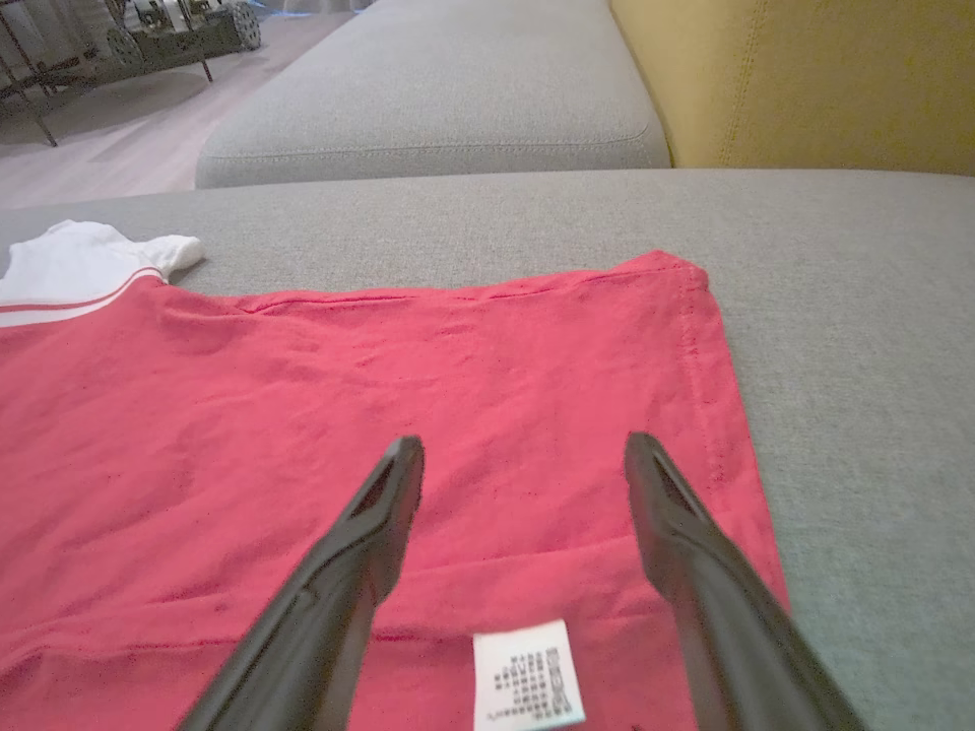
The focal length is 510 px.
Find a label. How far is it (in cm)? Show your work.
Position in the image: (527, 676)
Opposite edges: (476, 688), (575, 672)
Size in the image = sqrt((575 - 476)^2 + (688 - 672)^2) = 100 px
Actual size: about 2.6 cm
Distance from the camera = focal length * actual size / size in the image = 510 * 2.6 / 100 = 13.3 cm
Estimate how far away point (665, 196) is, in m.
0.327
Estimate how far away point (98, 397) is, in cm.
20.2
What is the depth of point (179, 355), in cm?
21.7
